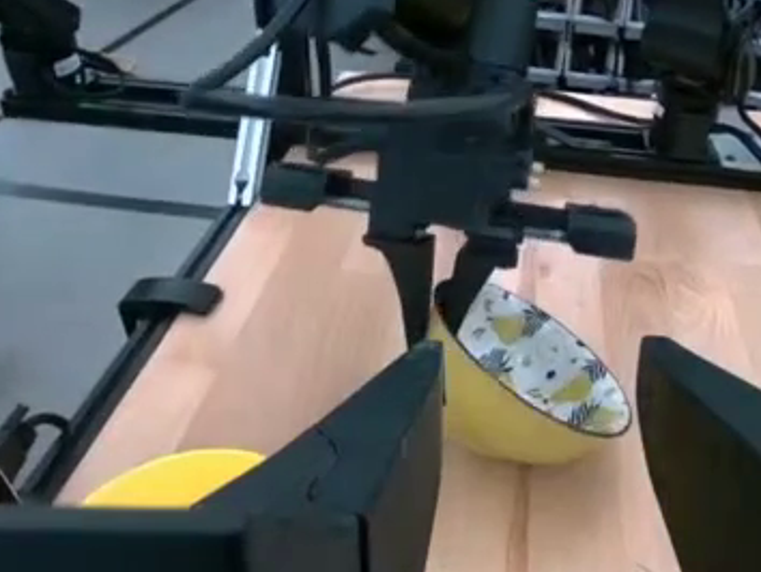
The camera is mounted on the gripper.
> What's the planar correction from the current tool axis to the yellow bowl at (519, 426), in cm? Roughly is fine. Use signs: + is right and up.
(1, -14)
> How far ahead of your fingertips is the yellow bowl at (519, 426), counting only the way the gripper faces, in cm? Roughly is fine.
19
